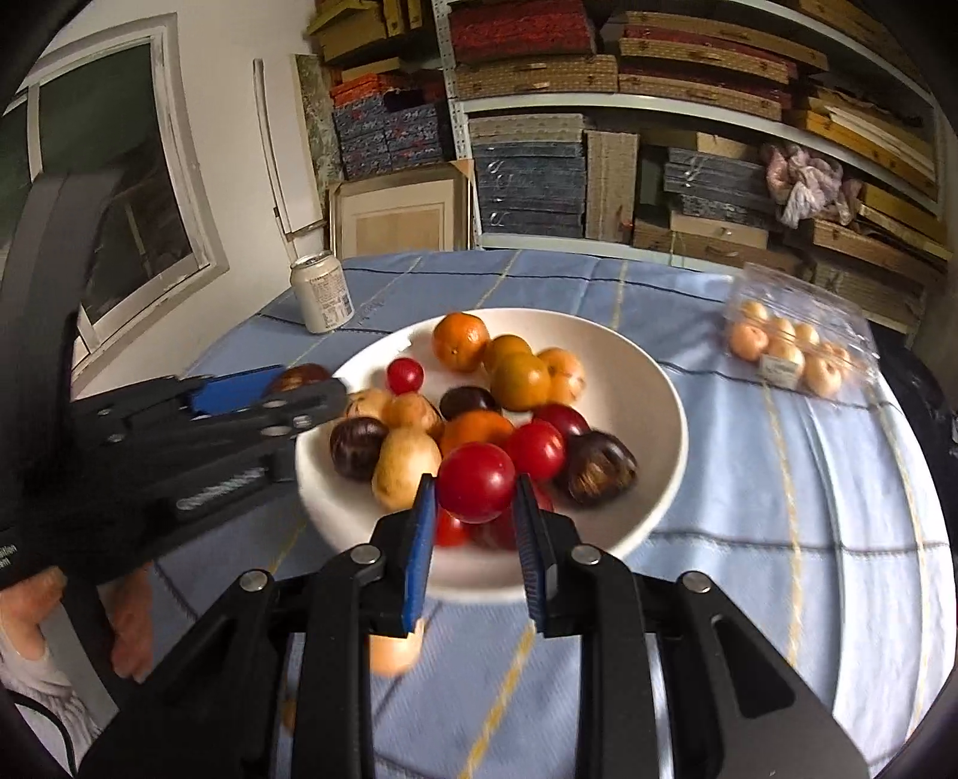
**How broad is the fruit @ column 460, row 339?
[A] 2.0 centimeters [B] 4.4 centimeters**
[B] 4.4 centimeters

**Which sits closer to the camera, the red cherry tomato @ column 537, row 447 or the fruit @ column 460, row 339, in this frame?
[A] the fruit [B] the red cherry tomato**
[B] the red cherry tomato

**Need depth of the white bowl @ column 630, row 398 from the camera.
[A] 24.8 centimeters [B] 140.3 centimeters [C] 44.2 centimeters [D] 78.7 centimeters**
[A] 24.8 centimeters

